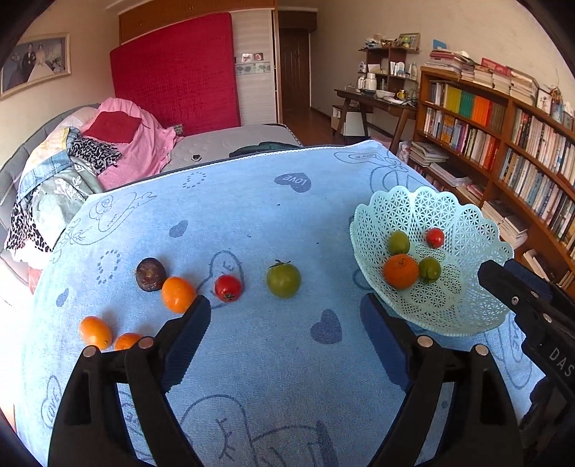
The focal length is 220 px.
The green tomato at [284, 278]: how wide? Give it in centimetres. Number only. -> 3.4
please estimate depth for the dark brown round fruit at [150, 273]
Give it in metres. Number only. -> 0.224
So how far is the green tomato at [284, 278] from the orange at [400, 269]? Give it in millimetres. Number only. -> 119
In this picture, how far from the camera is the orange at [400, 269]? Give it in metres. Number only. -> 0.204
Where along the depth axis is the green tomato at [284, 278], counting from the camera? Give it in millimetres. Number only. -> 211
